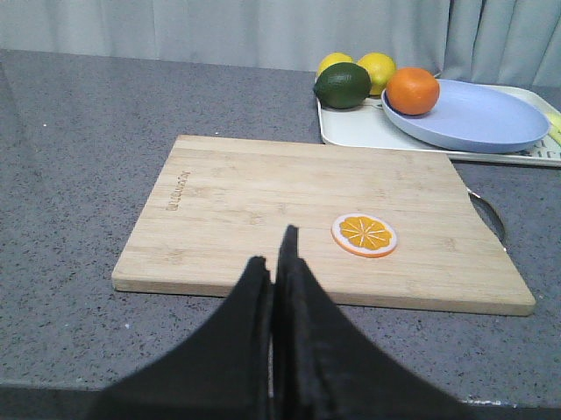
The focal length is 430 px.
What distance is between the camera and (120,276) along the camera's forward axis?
1.083ft

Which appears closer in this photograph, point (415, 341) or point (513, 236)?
point (415, 341)

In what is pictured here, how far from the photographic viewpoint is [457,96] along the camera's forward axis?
0.692m

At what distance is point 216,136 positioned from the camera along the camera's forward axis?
0.565 m

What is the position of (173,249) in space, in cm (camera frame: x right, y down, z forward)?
(-8.9, 4.9, 35.7)

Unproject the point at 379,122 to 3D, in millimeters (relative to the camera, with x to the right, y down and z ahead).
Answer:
(144, -99, 629)

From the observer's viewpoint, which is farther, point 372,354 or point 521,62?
point 521,62

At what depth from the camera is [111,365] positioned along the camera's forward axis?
0.286 m

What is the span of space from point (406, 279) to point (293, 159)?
202mm

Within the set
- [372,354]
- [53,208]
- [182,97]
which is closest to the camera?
[372,354]

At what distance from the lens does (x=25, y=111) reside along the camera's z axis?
0.589 meters

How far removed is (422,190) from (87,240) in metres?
0.334

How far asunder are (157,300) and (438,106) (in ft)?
1.748

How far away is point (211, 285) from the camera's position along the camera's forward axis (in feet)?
1.089

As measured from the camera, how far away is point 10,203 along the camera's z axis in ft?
1.383

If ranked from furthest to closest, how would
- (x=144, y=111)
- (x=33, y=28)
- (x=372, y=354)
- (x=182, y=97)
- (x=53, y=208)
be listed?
1. (x=33, y=28)
2. (x=182, y=97)
3. (x=144, y=111)
4. (x=53, y=208)
5. (x=372, y=354)

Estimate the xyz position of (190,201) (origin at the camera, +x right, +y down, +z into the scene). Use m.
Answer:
(-0.087, 0.011, 0.413)

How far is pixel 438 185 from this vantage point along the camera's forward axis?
0.468 meters

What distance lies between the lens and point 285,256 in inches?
4.72

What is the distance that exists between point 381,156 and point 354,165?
0.149 ft

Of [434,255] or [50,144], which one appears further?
[50,144]

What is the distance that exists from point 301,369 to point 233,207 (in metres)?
0.341

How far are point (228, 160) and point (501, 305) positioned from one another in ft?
0.983
